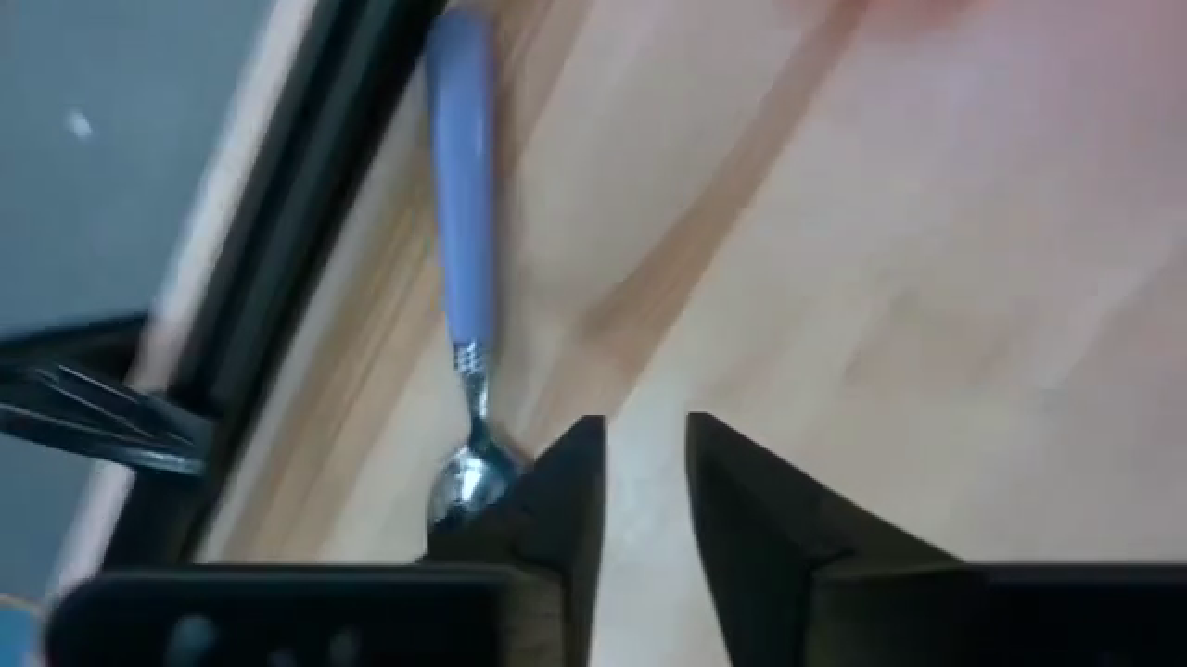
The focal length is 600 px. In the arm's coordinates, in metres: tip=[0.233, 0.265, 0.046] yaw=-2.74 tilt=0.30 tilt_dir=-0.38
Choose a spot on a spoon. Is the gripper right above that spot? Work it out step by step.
Spoon: pixel (485, 465)
Spot straight below the gripper: (679, 382)
Gap right in the picture ≈ -0.056 m
Gap up in the picture ≈ -0.026 m
Picture right, in the arm's axes = (cos(yaw), sin(yaw)) = (cos(-2.74), sin(-2.74)) = (-0.920, -0.391)
Picture up, in the arm's axes = (-sin(yaw), cos(yaw)) = (0.391, -0.920)
Move = gap right * picture right + gap up * picture up = -0.056 * (-0.920, -0.391) + (-0.026) * (0.391, -0.920) = (0.041, 0.046) m
Target = tip + move = (0.233, 0.265) + (0.041, 0.046) = (0.274, 0.311) m
Distance to move = sqrt(0.041^2 + 0.046^2) = 0.062 m
Lined up (within 0.02 m)? 0.062 >= 0.02, so no
